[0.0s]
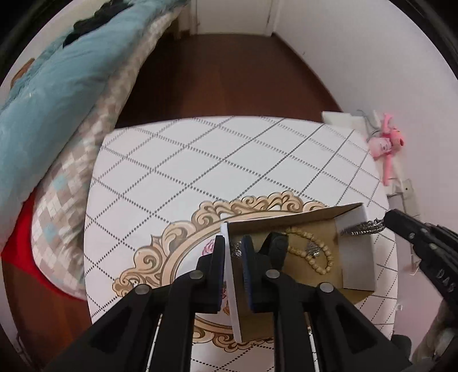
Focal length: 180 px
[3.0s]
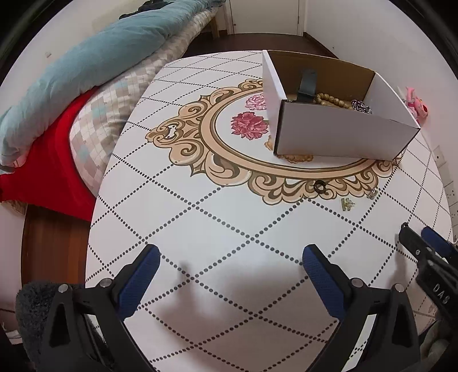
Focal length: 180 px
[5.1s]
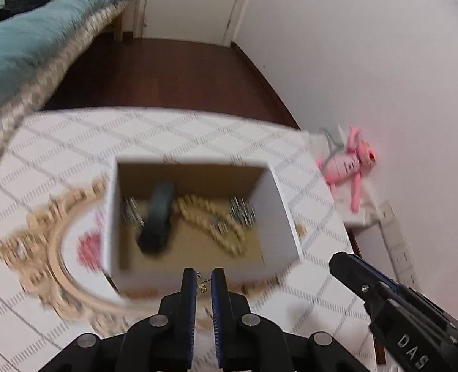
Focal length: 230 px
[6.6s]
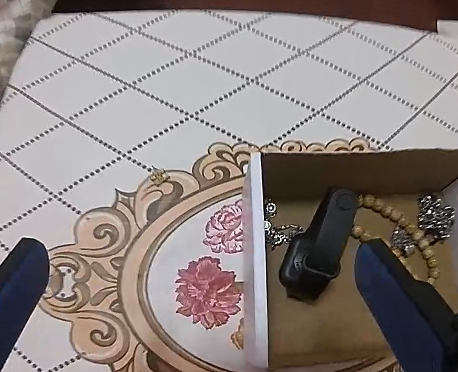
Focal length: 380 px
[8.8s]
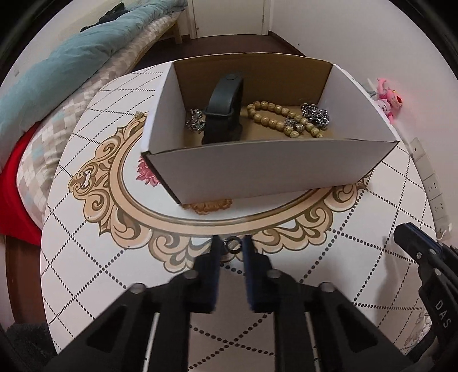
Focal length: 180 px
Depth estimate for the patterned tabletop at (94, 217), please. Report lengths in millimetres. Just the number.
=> 136
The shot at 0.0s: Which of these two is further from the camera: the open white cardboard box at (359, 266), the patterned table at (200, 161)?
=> patterned table
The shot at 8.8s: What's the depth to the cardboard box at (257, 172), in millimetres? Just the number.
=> 107
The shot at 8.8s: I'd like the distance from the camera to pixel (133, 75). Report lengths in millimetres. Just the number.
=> 249
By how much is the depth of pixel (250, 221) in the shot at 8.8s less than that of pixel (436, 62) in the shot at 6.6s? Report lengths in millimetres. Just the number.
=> 202
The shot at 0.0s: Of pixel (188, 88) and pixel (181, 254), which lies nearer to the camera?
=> pixel (181, 254)
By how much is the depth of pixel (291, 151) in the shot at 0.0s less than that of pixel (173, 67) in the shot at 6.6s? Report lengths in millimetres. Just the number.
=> 42
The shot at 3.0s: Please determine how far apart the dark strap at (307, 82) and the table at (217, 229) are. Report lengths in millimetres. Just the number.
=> 179
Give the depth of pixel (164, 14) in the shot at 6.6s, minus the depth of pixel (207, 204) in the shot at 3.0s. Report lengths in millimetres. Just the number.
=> 175
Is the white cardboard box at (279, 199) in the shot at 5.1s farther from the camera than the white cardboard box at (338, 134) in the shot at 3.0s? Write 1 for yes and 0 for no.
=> 1
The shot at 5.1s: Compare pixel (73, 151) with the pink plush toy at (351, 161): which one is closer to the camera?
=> pixel (73, 151)
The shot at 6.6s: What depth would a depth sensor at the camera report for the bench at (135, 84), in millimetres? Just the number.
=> 302
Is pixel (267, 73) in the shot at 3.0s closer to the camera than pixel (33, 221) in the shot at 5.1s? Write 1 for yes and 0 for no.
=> 1
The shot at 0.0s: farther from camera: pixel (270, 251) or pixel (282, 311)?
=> pixel (270, 251)
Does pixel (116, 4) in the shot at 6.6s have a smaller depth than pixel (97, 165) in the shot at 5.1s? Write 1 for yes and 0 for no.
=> 0
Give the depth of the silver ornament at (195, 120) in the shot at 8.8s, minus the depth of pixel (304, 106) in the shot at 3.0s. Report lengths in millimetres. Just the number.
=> 61
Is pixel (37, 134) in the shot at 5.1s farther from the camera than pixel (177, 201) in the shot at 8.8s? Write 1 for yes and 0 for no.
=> 1
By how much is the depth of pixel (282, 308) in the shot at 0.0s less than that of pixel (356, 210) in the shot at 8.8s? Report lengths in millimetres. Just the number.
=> 78
